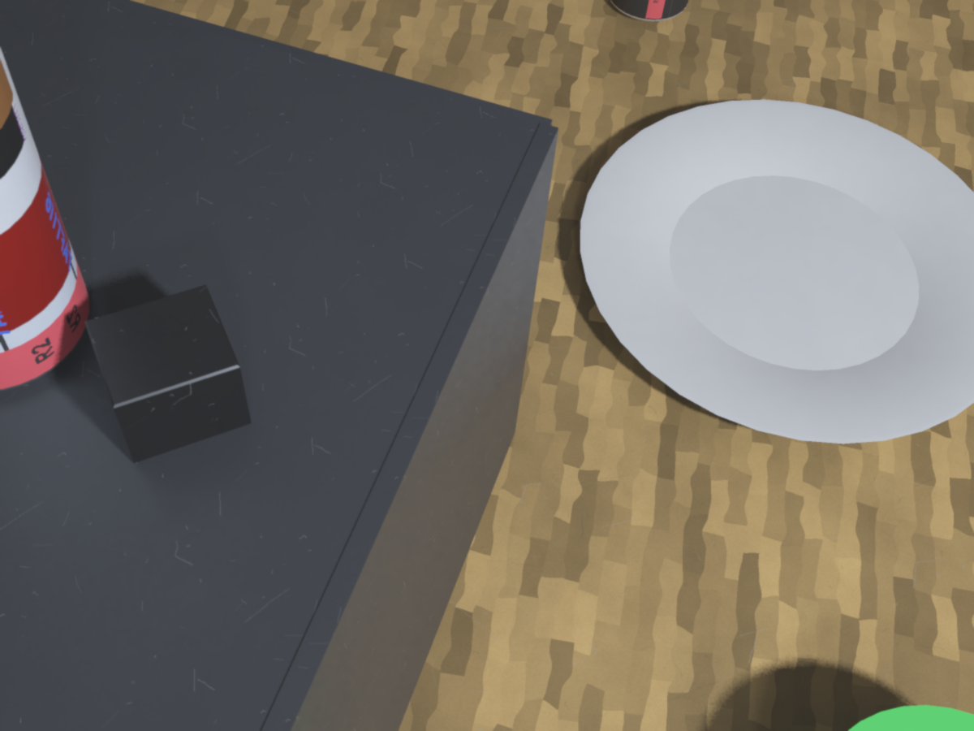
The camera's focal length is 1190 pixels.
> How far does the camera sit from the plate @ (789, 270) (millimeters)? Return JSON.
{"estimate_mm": 647}
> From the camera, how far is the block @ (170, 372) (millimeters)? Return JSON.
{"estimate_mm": 315}
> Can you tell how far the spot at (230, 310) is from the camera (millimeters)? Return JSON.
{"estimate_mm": 364}
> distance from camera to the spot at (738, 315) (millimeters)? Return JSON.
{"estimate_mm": 627}
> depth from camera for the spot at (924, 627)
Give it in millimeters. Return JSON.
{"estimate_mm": 537}
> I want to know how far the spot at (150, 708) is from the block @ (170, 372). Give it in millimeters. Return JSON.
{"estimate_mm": 85}
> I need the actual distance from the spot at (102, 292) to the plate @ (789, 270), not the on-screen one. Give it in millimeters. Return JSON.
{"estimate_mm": 400}
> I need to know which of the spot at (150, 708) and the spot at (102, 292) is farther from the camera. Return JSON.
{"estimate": "spot at (102, 292)"}
